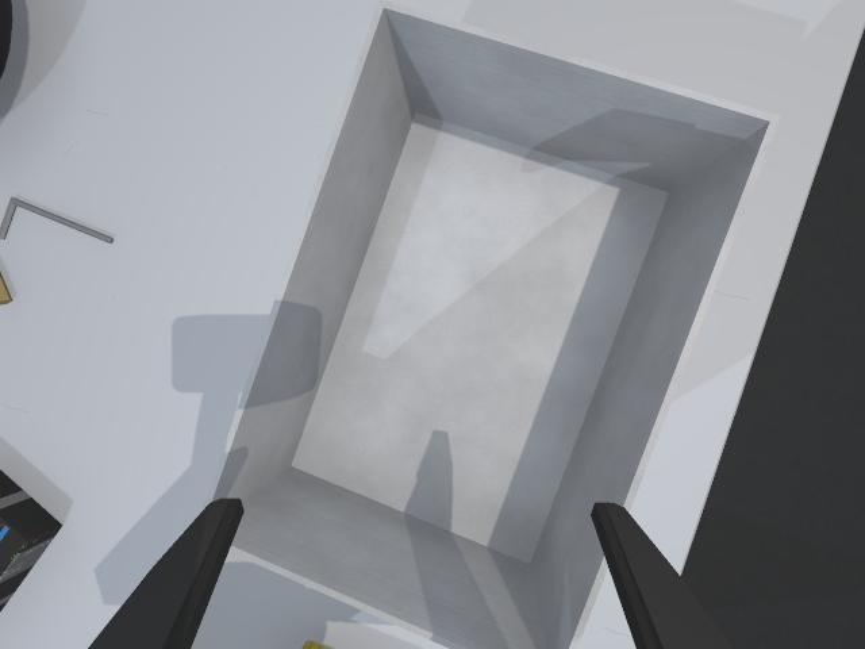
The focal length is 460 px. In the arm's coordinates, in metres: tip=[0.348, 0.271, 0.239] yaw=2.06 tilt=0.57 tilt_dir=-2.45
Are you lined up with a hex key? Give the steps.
Hex key: at (47, 215)
Where the gripper would land: (453, 406)
Error right in the image ≈ -0.250 m
Error up in the image ≈ 0.107 m
Image right, in the arm's axes = (cos(yaw), sin(yaw)) = (cos(2.06), sin(2.06)) = (-0.470, 0.883)
Image up, in the arm's axes = (-sin(yaw), cos(yaw)) = (-0.883, -0.470)
Move = error right · image right + error up · image up = -0.250 · (-0.470, 0.883) + 0.107 · (-0.883, -0.470) = (0.023, -0.271) m
Goal = tip + move = (0.348, 0.271) + (0.023, -0.271) = (0.371, 0.000) m
Distance to move = √(0.023² + (-0.271)²) = 0.272 m
Lined up (within 0.02 m)? 0.272 ≥ 0.02, so no
